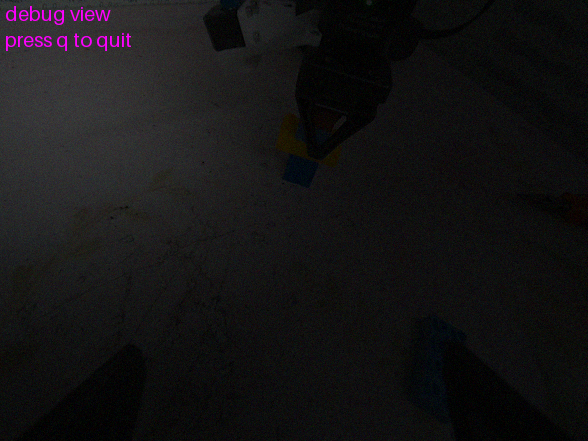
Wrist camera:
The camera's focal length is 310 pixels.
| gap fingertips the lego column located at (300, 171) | 9.4 inches. |
